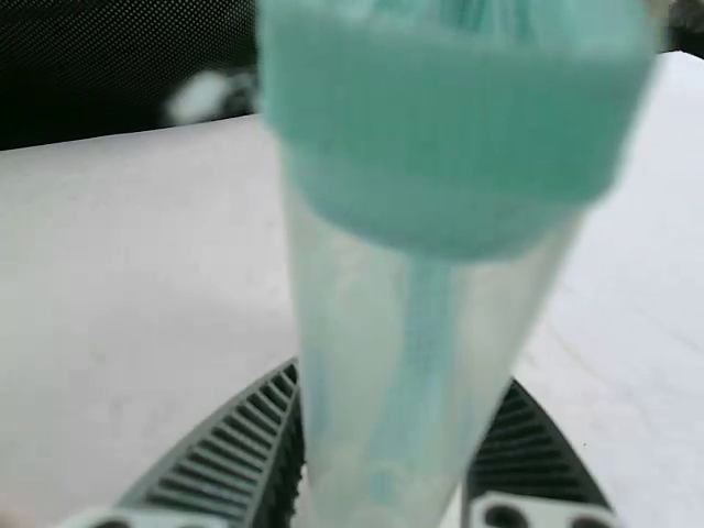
The camera depth at pixel column 101, row 36 is 15 inches.
Of the two, pixel column 15, row 457 and pixel column 212, row 26, the farther is pixel column 212, row 26.
The depth of pixel column 228, row 185 is 15 inches.
As the crow flies, pixel column 218, row 354 to pixel column 228, row 185 is 6 inches.
Relative to the camera, pixel column 177, row 483 sits at a depth of 3 inches.
Pixel column 241, row 347 has a depth from the camera of 11 inches.
From the lens, pixel column 218, row 354 is about 11 inches away.
